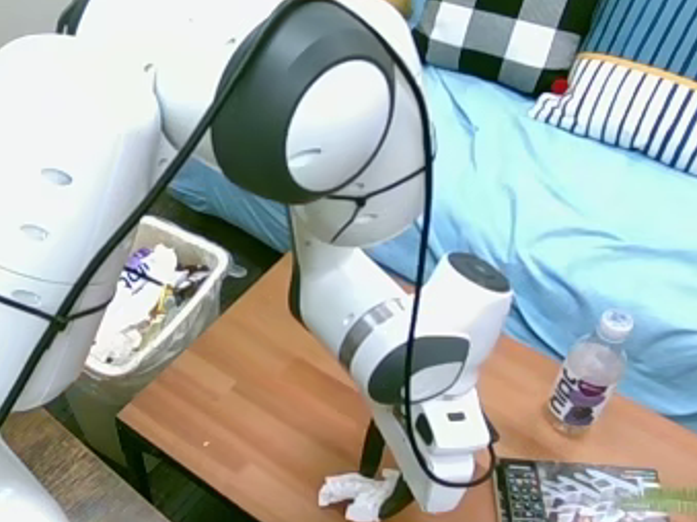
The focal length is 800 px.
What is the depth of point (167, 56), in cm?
40.9
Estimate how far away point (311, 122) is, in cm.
37.2
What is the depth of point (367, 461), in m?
0.97
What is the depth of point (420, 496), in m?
0.84
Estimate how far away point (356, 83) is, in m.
0.38
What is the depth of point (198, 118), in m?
0.40
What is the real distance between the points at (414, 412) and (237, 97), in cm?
52.6
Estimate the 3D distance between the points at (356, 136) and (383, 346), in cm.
36.3
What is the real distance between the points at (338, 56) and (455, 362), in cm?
43.3
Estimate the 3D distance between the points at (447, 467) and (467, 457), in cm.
2.6
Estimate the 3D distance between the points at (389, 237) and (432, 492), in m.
0.35
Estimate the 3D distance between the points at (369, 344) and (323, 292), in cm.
7.4
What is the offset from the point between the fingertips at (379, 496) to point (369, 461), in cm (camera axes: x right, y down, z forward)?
-1.2, -4.2, 0.2
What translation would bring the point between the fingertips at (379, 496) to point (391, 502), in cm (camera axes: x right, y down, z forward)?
0.5, -0.7, -5.3
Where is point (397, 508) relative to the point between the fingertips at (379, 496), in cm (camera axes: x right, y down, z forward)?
1.2, 0.0, -5.3
